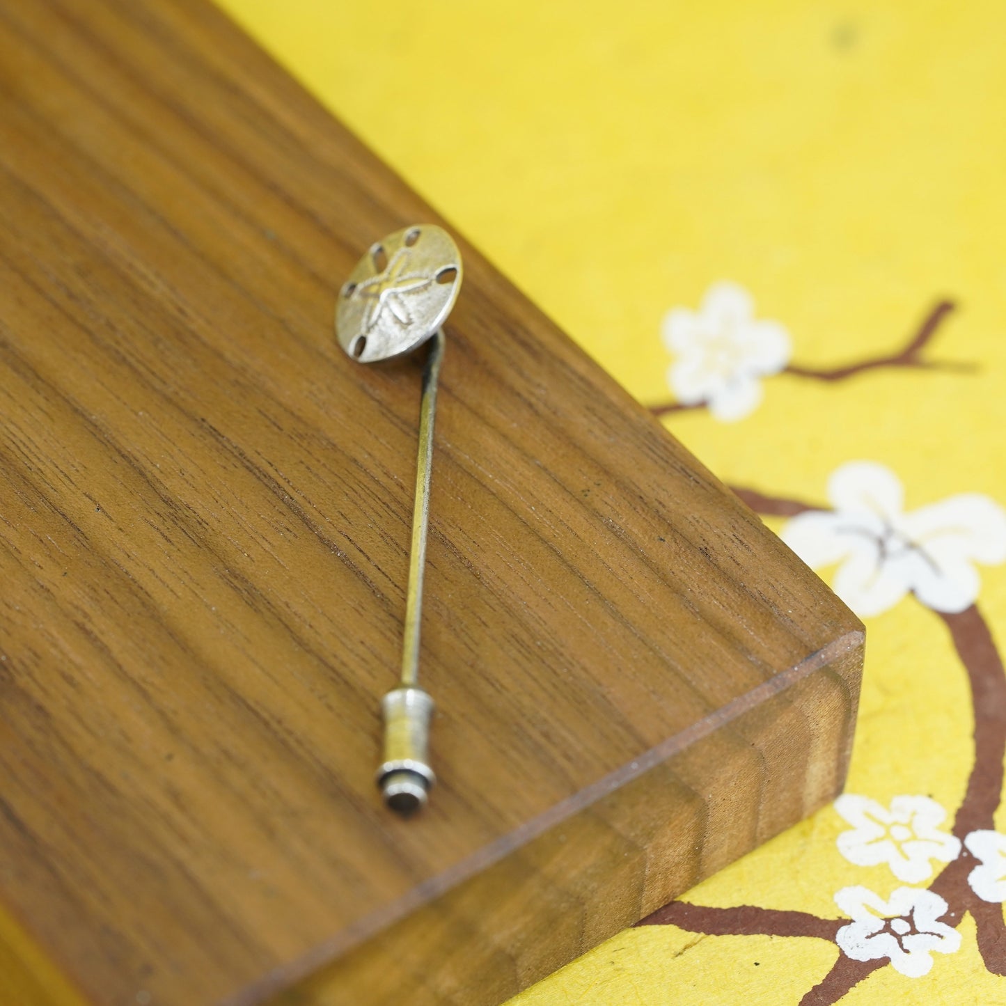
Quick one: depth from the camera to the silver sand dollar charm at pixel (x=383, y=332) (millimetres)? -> The depth is 198 mm.
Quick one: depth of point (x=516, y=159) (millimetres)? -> The depth is 259 mm.
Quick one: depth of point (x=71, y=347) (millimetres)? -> The depth is 202 mm.
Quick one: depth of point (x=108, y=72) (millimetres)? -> The depth is 229 mm.
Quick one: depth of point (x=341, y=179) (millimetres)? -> The depth is 218 mm.
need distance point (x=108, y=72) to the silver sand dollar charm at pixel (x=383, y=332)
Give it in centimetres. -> Estimated: 5 cm.
